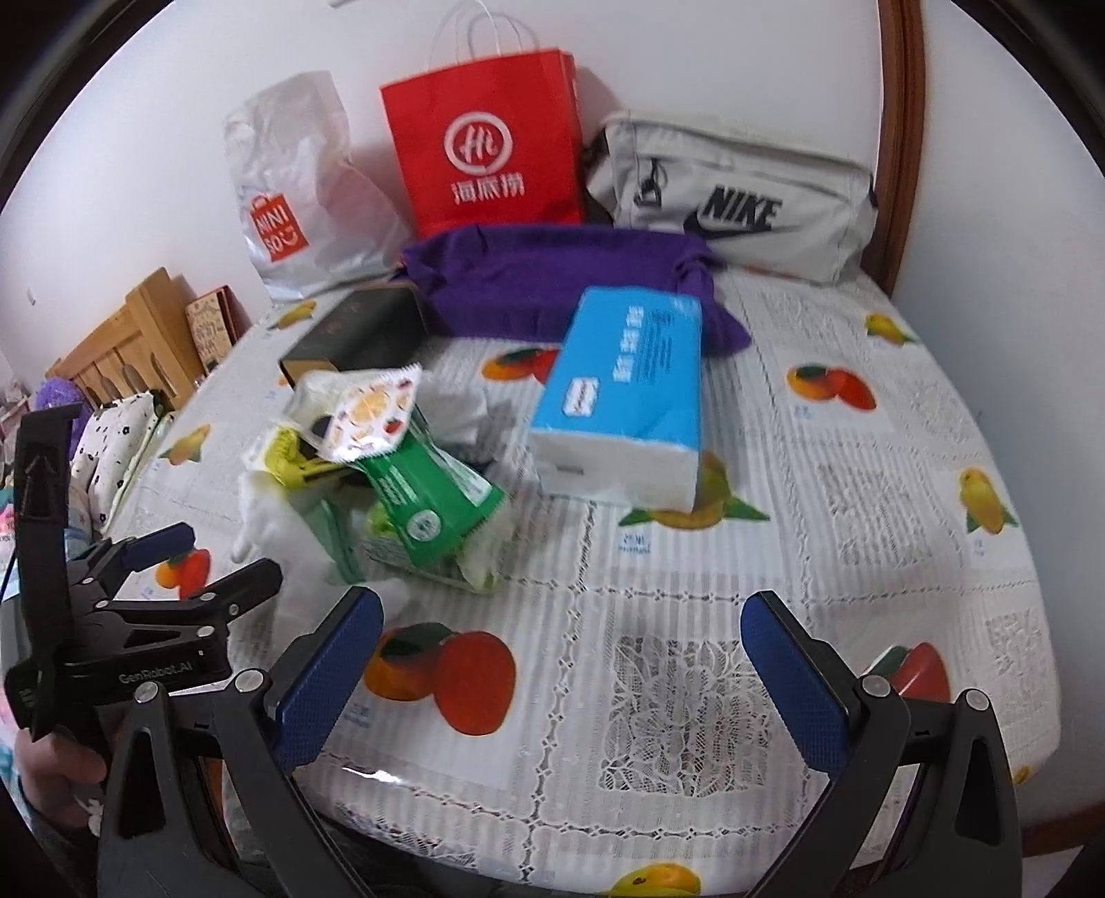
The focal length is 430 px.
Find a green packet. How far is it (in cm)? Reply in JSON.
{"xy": [435, 500], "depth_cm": 20.5}
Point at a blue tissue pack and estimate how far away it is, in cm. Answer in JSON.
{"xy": [615, 428], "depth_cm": 20.5}
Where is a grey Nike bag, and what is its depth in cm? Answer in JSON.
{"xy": [784, 210], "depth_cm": 36.5}
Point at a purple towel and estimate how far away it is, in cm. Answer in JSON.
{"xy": [512, 282], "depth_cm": 43.0}
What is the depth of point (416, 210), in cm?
47.9
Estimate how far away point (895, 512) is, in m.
0.214
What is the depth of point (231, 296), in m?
0.676
